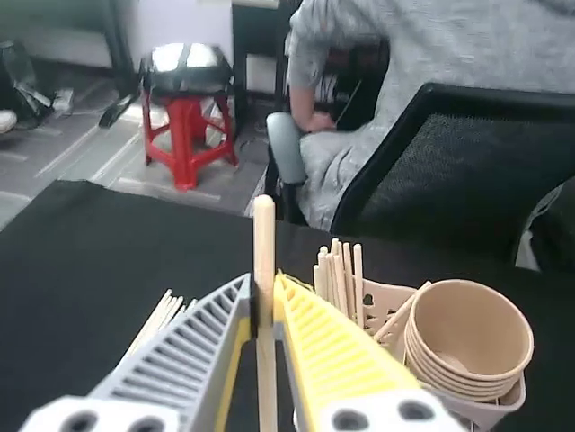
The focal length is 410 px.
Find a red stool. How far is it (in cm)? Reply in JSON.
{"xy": [181, 87], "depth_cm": 155.4}
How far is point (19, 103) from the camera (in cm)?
197.0
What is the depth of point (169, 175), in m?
1.792
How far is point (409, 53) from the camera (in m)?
0.761
